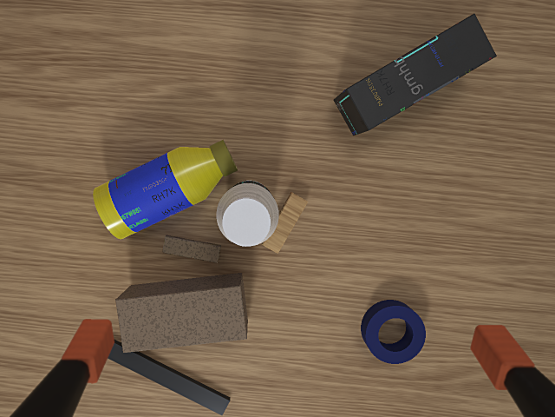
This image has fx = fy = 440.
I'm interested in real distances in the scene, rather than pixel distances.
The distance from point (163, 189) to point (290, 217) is 11.9 centimetres.
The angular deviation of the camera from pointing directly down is 6°.
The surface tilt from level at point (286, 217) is 0°.
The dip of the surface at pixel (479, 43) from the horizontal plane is 0°.
